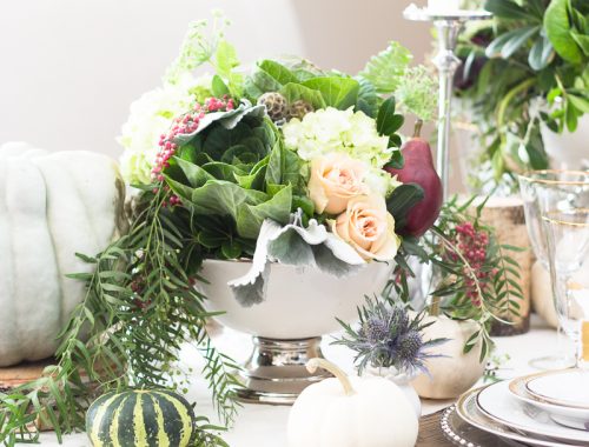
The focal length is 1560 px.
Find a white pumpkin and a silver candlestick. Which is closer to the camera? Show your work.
White pumpkin: pixel (451, 360), depth ≈ 140.0 cm
Silver candlestick: pixel (445, 71), depth ≈ 166.3 cm
Compare the depths: 140.0 < 166.3
Closer: white pumpkin
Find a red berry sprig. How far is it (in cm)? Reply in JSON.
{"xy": [184, 129], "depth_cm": 138.1}
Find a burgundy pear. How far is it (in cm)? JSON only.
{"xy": [424, 180], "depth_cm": 142.0}
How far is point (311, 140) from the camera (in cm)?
137.8
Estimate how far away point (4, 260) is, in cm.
136.4
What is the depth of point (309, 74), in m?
1.475
